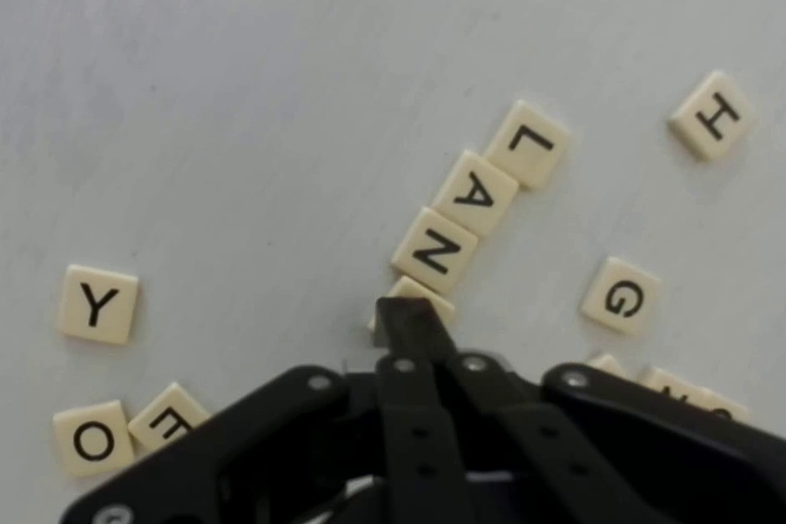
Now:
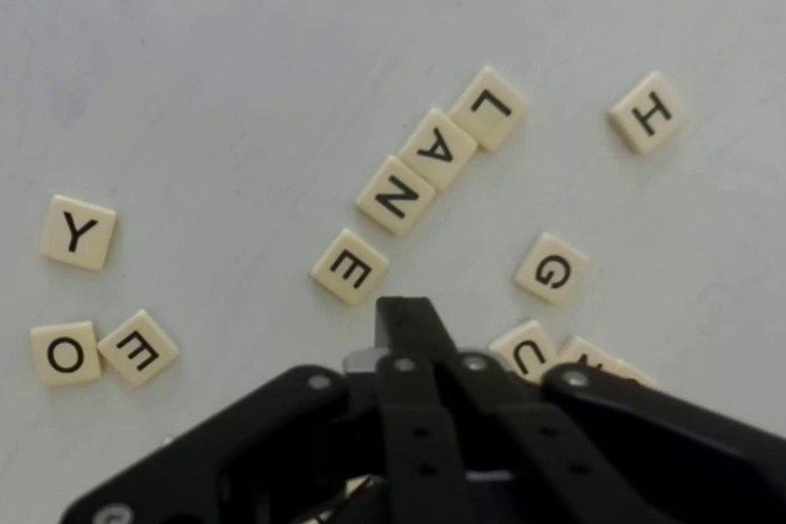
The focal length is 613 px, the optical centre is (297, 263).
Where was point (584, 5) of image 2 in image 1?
[632, 5]
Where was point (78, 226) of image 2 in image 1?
[98, 297]
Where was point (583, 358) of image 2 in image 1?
[666, 390]
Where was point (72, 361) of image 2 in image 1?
[101, 447]
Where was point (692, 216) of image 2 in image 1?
[770, 223]
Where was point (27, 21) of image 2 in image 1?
[25, 79]
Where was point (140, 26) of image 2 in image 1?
[150, 73]
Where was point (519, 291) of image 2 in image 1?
[588, 323]
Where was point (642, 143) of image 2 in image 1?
[710, 149]
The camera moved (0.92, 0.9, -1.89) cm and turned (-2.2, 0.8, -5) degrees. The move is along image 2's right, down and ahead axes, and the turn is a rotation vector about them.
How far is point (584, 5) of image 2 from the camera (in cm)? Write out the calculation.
Same point in image 1: (632, 5)
Lens distortion: small
With the camera's turn undone = (632, 5) rotated by (2.2, -0.8, 5) degrees = (649, 9)
Parallax in x = 649 - 584 = 65 px
Pixels from centre = 649 - 297 = 352 px
Depth = (focal length * move right - pixels from centre * move ahead) / parallax = (613 * 0.92 - 352 * (-1.89)) / 65 = (563.96 - (-665.28)) / 65 = 1229.24 / 65 = 18.9 cm
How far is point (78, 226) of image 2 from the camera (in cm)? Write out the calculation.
Same point in image 1: (98, 297)
Lens distortion: small
With the camera's turn undone = (98, 297) rotated by (2.2, -0.8, 5) degrees = (87, 256)
Parallax in y = 256 - 226 = 30 px
Pixels from centre = 256 - 263 = -7 px
Depth = (focal length * move down - pixels from centre * move ahead) / parallax = (613 * 0.9 - (-7) * (-1.89)) / 30 = (551.7 - 13.23) / 30 = 538.47 / 30 = 17.9 cm
